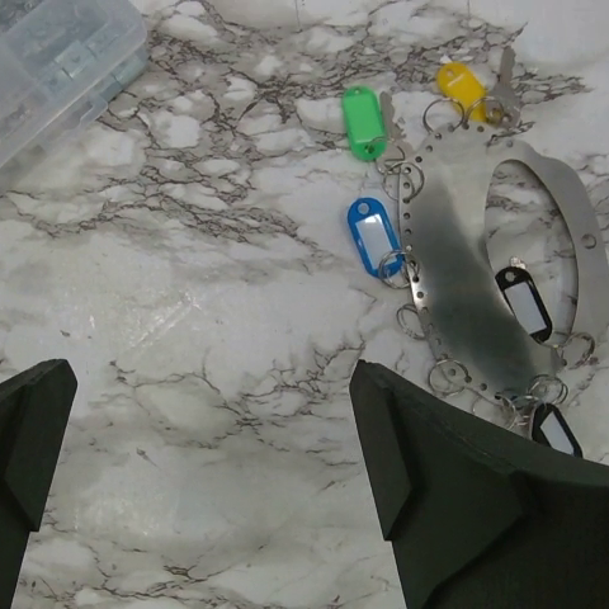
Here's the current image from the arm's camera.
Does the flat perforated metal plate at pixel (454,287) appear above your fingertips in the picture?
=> Yes.
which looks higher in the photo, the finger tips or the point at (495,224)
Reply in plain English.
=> In the photo, the point at (495,224) appears higher than the finger tips.
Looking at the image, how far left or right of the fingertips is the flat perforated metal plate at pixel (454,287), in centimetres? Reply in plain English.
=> Laterally, the flat perforated metal plate at pixel (454,287) lies away from the gripper tips by 13.8 cm right.
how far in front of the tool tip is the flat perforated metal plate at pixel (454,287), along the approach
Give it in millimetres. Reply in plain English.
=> Along the gripper's pointing direction, the flat perforated metal plate at pixel (454,287) lies ahead of the fingertips by 118 mm.
